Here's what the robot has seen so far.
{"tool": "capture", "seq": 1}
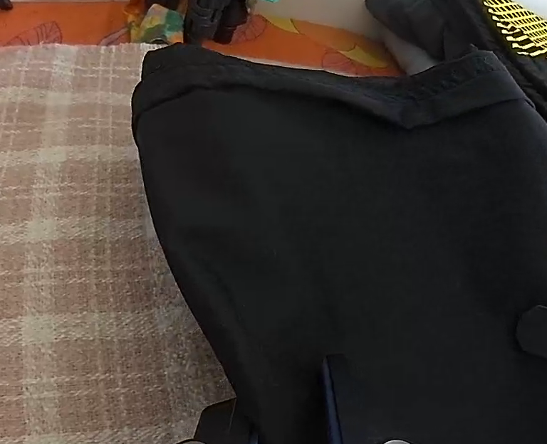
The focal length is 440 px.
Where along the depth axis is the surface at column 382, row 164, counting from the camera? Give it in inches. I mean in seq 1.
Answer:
Around 6.0 inches.
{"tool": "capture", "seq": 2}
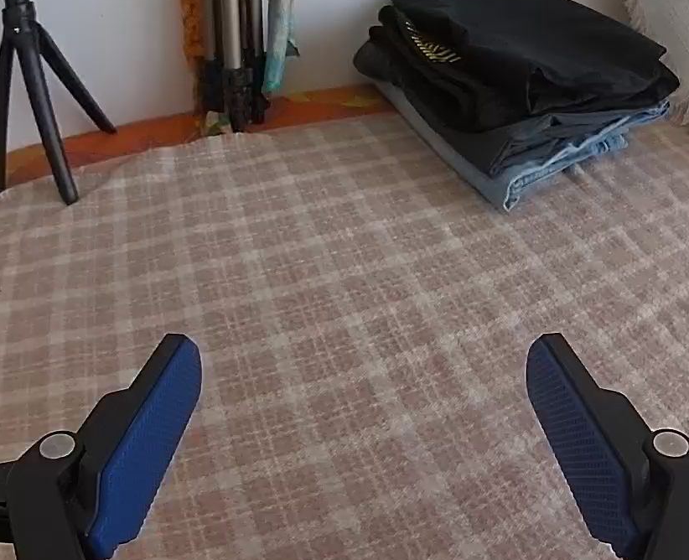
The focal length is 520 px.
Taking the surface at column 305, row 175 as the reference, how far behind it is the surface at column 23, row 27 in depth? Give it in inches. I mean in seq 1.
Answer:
Around 3.9 inches.
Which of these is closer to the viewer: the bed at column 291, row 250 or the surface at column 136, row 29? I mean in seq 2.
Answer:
The bed at column 291, row 250.
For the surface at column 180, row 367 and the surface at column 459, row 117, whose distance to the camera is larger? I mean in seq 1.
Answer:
The surface at column 459, row 117.
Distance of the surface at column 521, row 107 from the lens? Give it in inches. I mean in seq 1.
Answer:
Around 6.1 inches.
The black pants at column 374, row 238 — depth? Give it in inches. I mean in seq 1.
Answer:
Around 5.6 inches.
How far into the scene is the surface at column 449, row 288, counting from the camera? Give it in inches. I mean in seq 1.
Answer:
Around 5.6 inches.
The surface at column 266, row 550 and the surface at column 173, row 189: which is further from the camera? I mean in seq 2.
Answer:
The surface at column 173, row 189.
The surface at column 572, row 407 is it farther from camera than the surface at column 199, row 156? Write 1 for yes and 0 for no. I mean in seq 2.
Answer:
0
